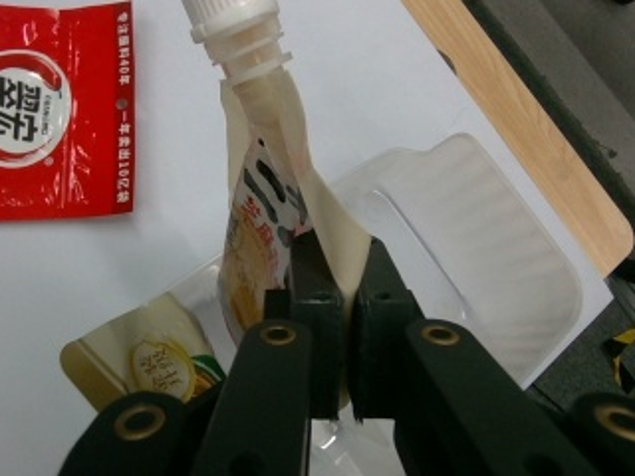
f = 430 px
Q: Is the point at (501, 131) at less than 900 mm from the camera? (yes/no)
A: Yes.
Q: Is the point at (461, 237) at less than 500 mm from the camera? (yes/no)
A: Yes.
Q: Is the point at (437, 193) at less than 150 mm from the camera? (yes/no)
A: No.
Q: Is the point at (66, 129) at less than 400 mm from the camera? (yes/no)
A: Yes.
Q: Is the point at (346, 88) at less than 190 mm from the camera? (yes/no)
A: No.
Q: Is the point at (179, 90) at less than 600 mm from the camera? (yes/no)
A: Yes.
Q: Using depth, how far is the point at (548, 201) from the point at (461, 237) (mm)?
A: Around 159 mm.
